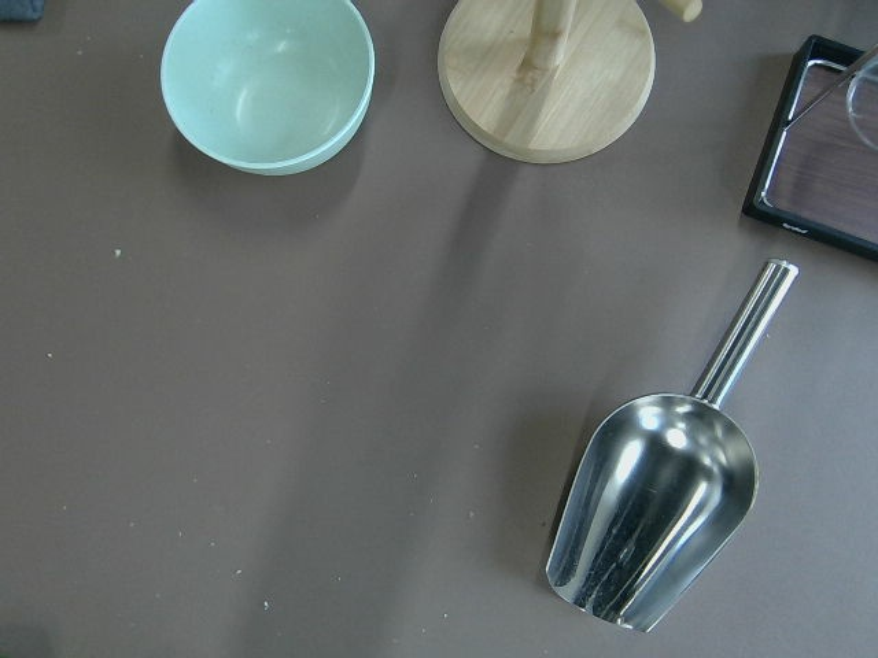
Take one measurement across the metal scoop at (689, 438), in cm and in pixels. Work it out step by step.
True size ≈ 8.2 cm
Endpoints: (633, 400), (756, 485)
Size in pixels = √((756 - 633)² + (485 - 400)²) = 150 px
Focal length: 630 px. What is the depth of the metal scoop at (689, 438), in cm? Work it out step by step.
Distance from the camera = focal length · true size / size in pixels = 630 · 8.2 / 150 = 34.4 cm
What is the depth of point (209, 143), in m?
0.401
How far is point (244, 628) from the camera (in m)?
0.398
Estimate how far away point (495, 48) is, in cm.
43.9
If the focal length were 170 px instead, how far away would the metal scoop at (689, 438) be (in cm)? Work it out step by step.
Distance from the camera = focal length · true size / size in pixels = 170 · 8.2 / 150 = 9.3 cm
